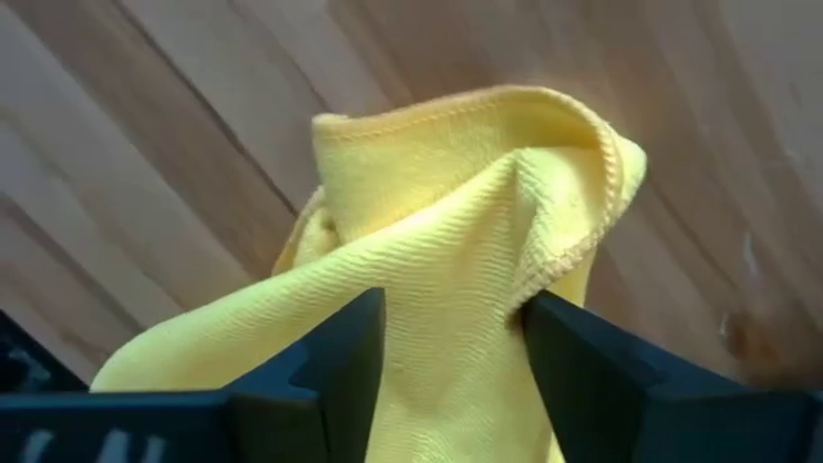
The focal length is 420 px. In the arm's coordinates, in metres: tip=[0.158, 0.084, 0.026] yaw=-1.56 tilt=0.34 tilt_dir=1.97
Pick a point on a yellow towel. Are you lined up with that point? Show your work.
Yellow towel: at (449, 327)
Where the gripper would land: (465, 284)
Error right in the image ~ -0.003 m
Error up in the image ~ -0.014 m
Image right, in the arm's axes = (cos(yaw), sin(yaw)) = (cos(-1.56), sin(-1.56)) = (0.011, -1.000)
Image up, in the arm's axes = (-sin(yaw), cos(yaw)) = (1.000, 0.011)
Move = error right * image right + error up * image up = -0.003 * (0.011, -1.000) + (-0.014) * (1.000, 0.011) = (-0.014, 0.003) m
Goal = tip + move = (0.158, 0.084) + (-0.014, 0.003) = (0.144, 0.087) m
Length of the move = sqrt((-0.014)**2 + 0.003**2) = 0.014 m
Lined up (within 0.02 m)? 0.014 < 0.02, so yes
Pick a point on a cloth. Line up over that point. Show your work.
Cloth: at (449, 220)
Where the gripper would land: (465, 284)
Error right in the image ~ -0.006 m
Error up in the image ~ 0.017 m
Image right, in the arm's axes = (cos(yaw), sin(yaw)) = (cos(-1.56), sin(-1.56)) = (0.011, -1.000)
Image up, in the arm's axes = (-sin(yaw), cos(yaw)) = (1.000, 0.011)
Move = error right * image right + error up * image up = -0.006 * (0.011, -1.000) + 0.017 * (1.000, 0.011) = (0.017, 0.006) m
Goal = tip + move = (0.158, 0.084) + (0.017, 0.006) = (0.175, 0.090) m
Length of the move = sqrt(0.017**2 + 0.006**2) = 0.018 m
Lined up before moving (within 0.02 m)? 0.018 < 0.02, so yes
